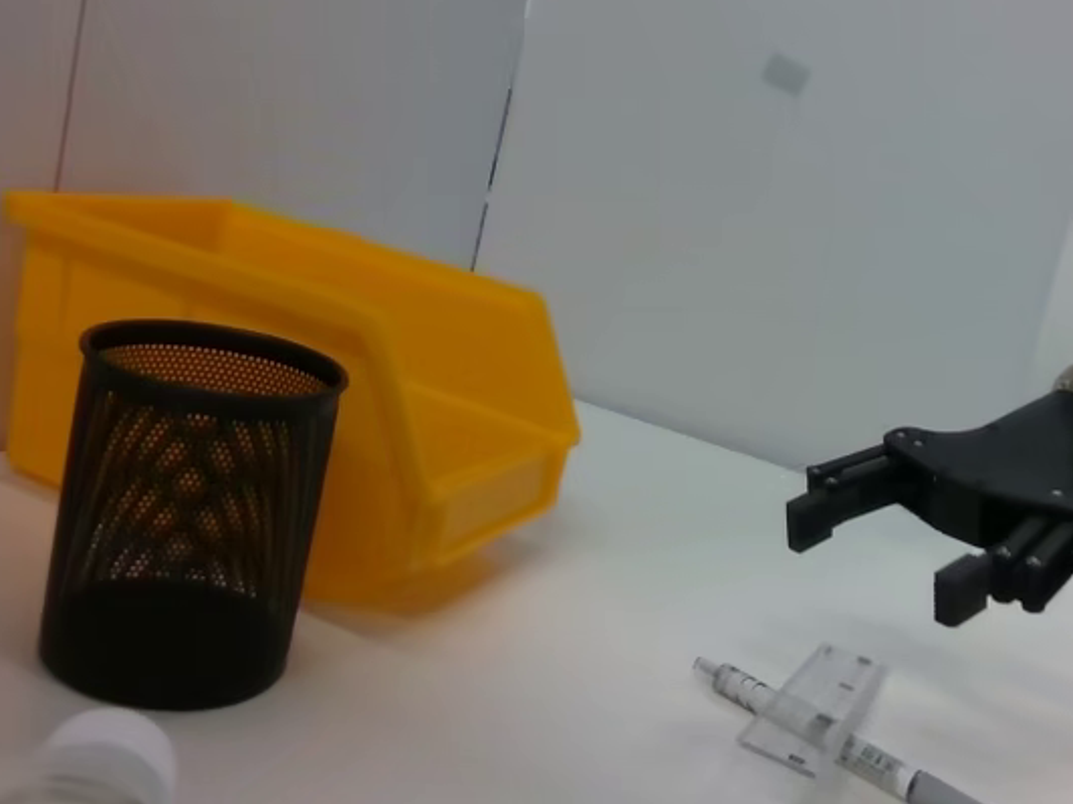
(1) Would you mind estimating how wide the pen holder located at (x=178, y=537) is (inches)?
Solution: 3.0
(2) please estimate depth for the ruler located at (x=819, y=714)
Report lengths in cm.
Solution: 46.0
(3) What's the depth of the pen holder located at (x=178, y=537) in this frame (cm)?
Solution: 37.4
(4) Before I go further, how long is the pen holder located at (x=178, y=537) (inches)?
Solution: 5.1
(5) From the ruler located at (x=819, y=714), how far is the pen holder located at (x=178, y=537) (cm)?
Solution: 24.0
